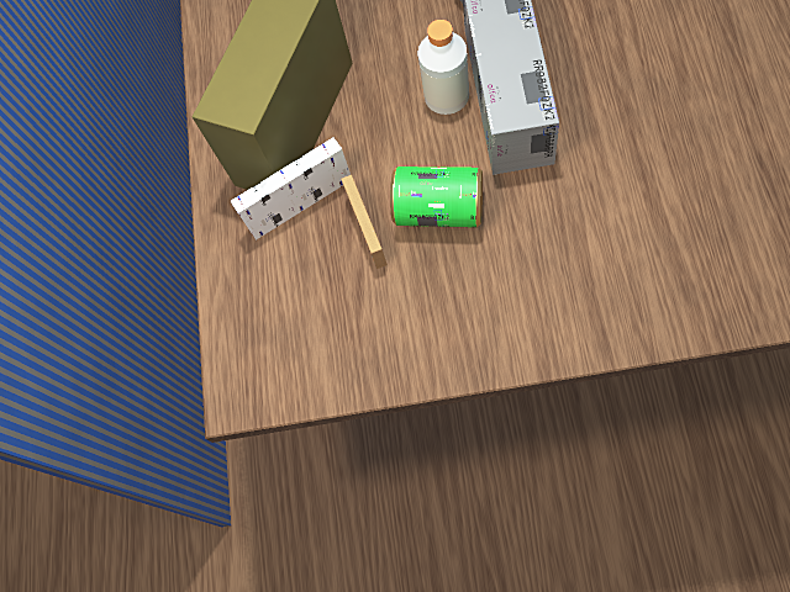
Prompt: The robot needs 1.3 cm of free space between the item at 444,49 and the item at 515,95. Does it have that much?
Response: No

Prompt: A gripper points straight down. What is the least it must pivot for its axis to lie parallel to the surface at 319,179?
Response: 0°

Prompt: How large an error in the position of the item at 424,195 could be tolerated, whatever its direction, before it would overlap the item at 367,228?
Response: 2.6 cm

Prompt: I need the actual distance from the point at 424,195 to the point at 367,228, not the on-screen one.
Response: 8.1 cm

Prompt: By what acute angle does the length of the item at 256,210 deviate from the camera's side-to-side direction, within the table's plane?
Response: 33°

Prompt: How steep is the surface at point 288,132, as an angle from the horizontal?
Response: 90°

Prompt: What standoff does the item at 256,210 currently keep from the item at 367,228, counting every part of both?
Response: 1.8 cm

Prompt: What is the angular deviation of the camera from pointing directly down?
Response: 21°

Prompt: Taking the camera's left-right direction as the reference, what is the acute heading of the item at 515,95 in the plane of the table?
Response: 83°

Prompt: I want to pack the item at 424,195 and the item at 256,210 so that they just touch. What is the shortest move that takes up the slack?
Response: 6.4 cm

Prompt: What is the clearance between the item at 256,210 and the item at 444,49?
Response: 14.3 cm

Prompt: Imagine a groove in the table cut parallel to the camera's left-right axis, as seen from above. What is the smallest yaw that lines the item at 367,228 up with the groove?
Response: 69°

